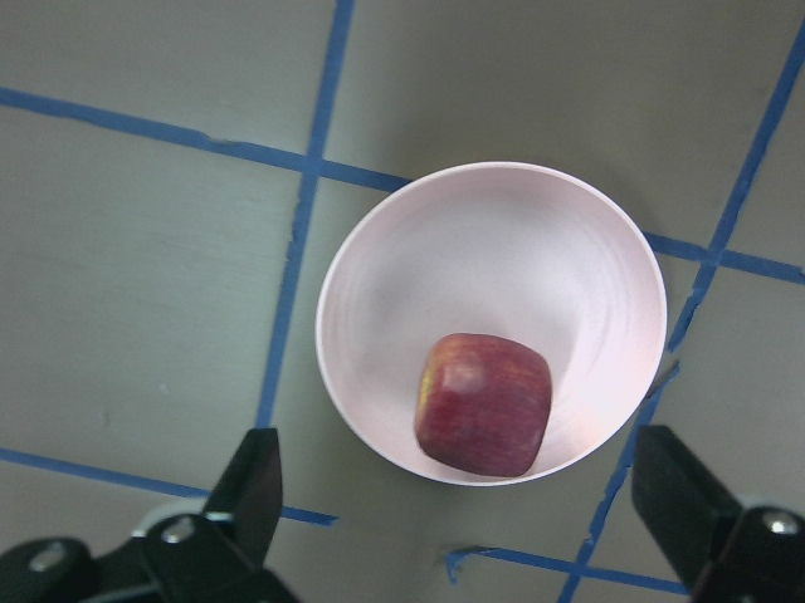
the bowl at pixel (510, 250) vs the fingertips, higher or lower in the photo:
higher
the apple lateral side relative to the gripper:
right
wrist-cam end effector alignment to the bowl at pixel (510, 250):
right 0.04 meters and up 0.03 meters
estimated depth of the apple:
0.29 meters
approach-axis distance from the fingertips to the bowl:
0.19 meters
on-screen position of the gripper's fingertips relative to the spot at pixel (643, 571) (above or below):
above
